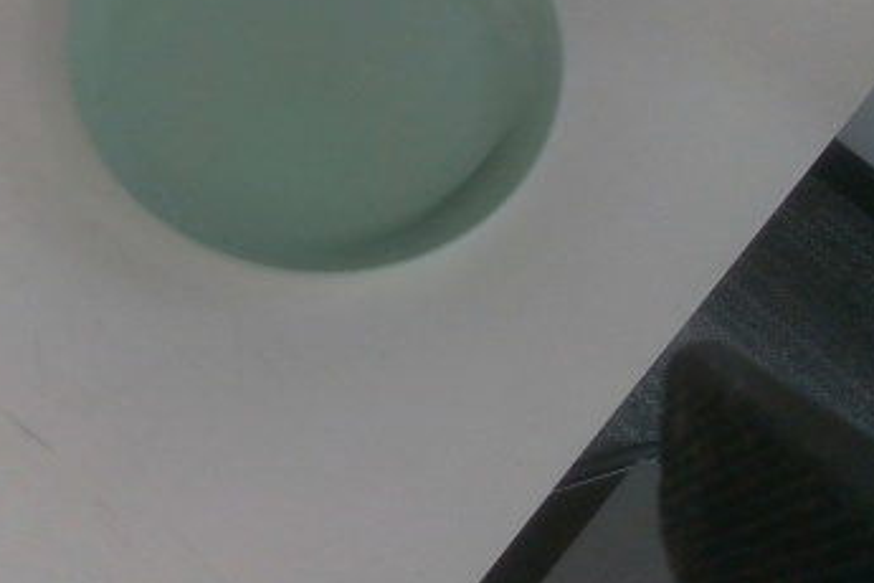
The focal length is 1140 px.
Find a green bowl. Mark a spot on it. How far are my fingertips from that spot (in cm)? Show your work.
Where the fingertips would meet: at (332, 433), depth ≈ 11.9 cm
Green bowl: at (315, 29), depth ≈ 44.6 cm
Forward = object depth - fingertip depth = 44.6 - 11.9 = 32.7 cm
Right of the fingertips ≈ 0.4 cm
Down from the fingertips ≈ -7.9 cm
Straight-line distance = √(forward² + right² + down²) = √(32.7² + 0.4² + (-7.9)²) = 33.6 cm
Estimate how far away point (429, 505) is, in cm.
37.7
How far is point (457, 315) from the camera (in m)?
0.407
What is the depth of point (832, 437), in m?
0.094
